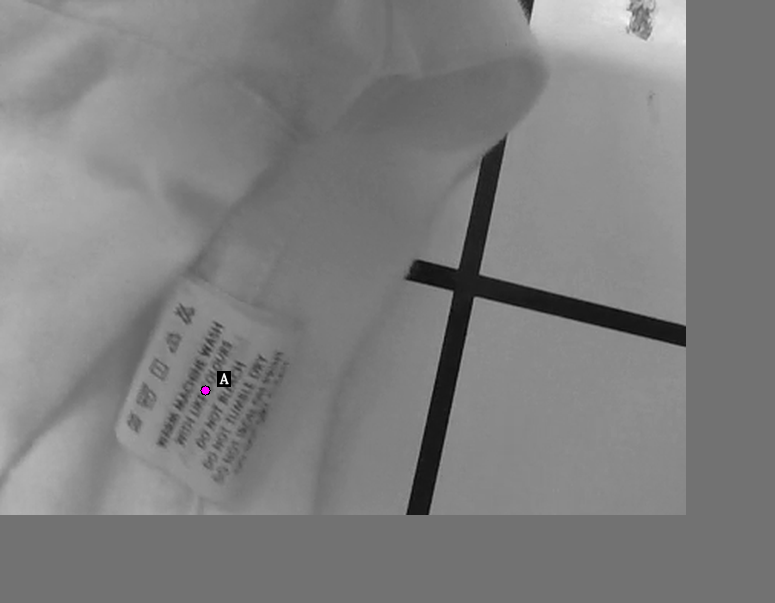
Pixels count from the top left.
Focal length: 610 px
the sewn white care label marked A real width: 22 mm.
